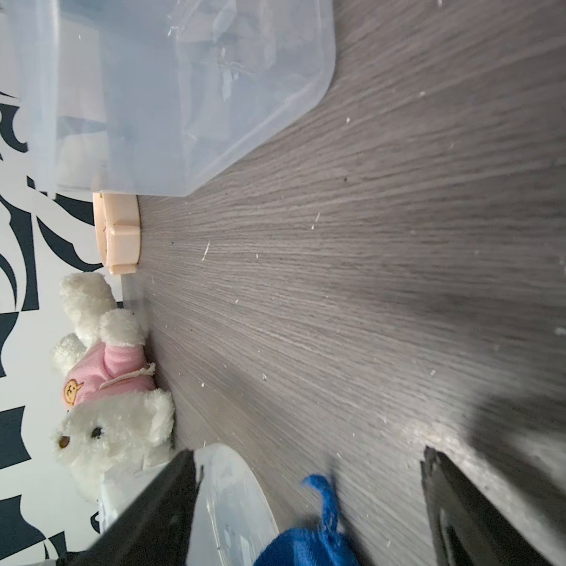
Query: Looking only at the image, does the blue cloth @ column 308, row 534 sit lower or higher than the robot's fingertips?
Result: lower
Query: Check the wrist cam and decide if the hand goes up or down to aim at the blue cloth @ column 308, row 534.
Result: down
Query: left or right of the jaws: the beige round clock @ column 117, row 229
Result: left
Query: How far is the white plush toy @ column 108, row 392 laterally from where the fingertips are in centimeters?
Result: left 26.5
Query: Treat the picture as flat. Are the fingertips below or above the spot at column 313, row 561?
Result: above
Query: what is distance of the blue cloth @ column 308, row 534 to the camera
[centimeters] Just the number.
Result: 16.6
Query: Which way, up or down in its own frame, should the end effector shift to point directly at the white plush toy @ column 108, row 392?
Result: down
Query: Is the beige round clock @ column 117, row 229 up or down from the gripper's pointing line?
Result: down
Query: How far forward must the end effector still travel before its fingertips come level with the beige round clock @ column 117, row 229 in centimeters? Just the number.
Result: 33.8
